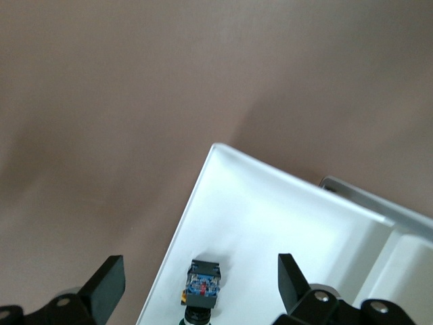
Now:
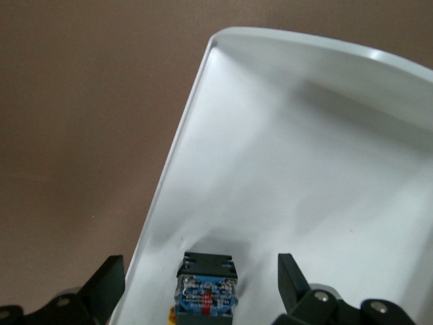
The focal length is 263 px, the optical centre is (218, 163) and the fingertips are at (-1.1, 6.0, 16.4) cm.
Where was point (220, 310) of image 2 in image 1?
[210, 293]
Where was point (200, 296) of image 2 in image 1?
[200, 285]
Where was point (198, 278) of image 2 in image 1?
[199, 275]
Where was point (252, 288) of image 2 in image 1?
[230, 282]
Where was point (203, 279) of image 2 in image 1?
[202, 276]
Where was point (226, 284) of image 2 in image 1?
[214, 280]
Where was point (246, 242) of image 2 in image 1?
[228, 255]
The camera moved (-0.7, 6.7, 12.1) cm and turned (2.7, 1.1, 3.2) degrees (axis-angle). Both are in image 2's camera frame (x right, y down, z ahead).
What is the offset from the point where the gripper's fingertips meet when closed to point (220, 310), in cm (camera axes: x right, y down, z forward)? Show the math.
In image 1: (210, 293)
Lens distortion: small
Corrected for the turn = (210, 293) rotated by (-2.7, -1.1, -3.2) degrees = (212, 309)
Parallax in x = 212 − 220 = -8 px, too small to triangulate
Estimated depth ≈ 14.8 cm
Right of the camera = (x − centre x) × depth ÷ focal length = (220 − 218) × 14.8 ÷ 263 = 0.1 cm
Down from the camera = (y − centre y) × depth ÷ focal length = (310 − 163) × 14.8 ÷ 263 = 8.3 cm
Offset = (right, down, depth) − fingertips = (0.1, 8.3, 14.8) − (-1.1, 6.0, 16.4) = (1.2, 2.3, -1.6) cm
Would the fingertips close on that exact spot? no
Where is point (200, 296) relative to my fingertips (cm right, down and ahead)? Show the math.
In image 1: (200, 285)
Lens distortion: small
Corrected for the turn = (200, 285) rotated by (-2.7, -1.1, -3.2) degrees = (202, 302)
Parallax in y = 302 − 296 = 6 px, too small to triangulate
Estimated depth ≈ 14.7 cm
Right of the camera = (x − centre x) × depth ÷ focal length = (200 − 218) × 14.7 ÷ 263 = -1.0 cm
Down from the camera = (y − centre y) × depth ÷ focal length = (296 − 163) × 14.7 ÷ 263 = 7.4 cm
Offset = (right, down, depth) − fingertips = (-1.0, 7.4, 14.7) − (-1.1, 6.0, 16.4) = (0.1, 1.4, -1.7) cm
Would the fingertips close on that exact spot? maybe
